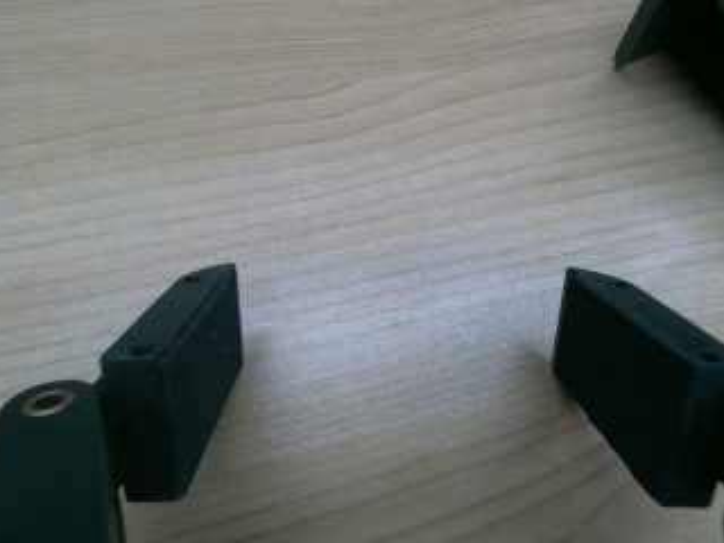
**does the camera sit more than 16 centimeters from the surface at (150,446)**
nope

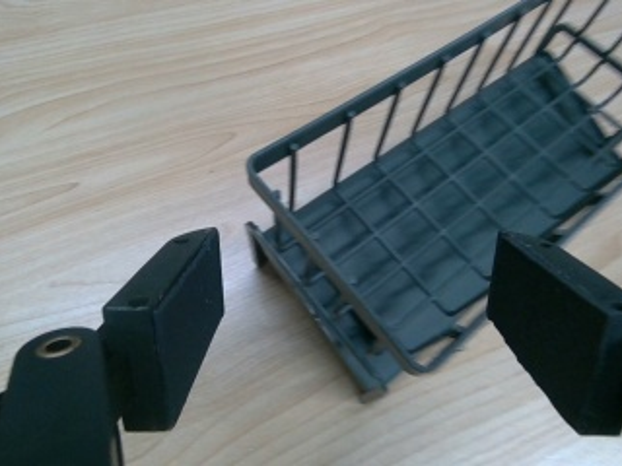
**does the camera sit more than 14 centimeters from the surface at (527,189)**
yep

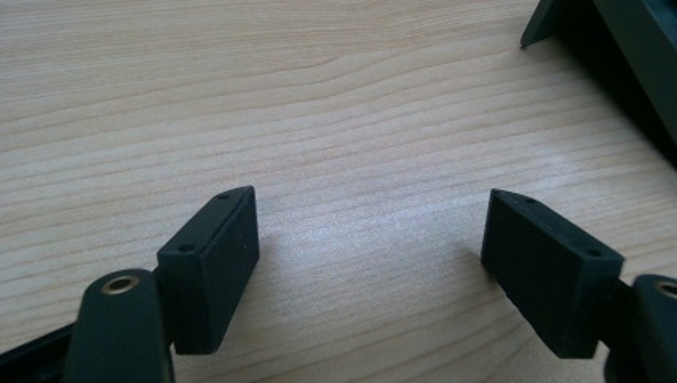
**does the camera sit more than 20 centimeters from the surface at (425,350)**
nope

